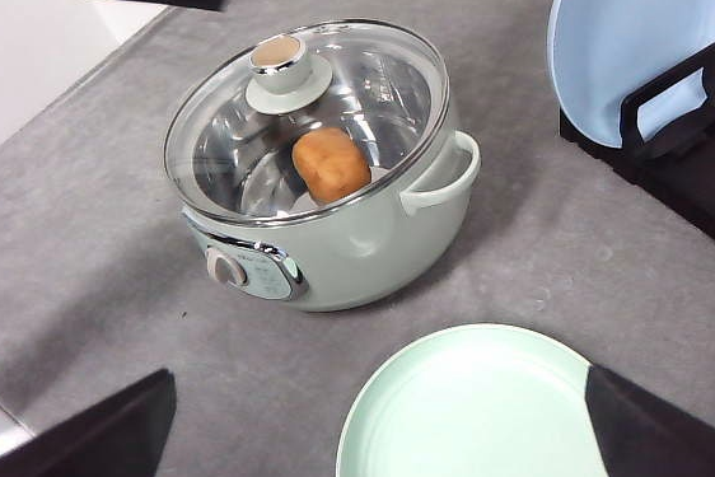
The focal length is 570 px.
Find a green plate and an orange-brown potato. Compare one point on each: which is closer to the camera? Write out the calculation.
Green plate: at (467, 453), depth ~ 39.9 cm
Orange-brown potato: at (328, 160), depth ~ 48.1 cm
Compare the depths: 39.9 < 48.1
Closer to the camera: green plate
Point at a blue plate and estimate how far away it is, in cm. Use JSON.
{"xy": [638, 8], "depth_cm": 49.1}
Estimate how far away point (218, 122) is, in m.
0.508
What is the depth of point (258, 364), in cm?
49.3
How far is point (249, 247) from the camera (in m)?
0.419
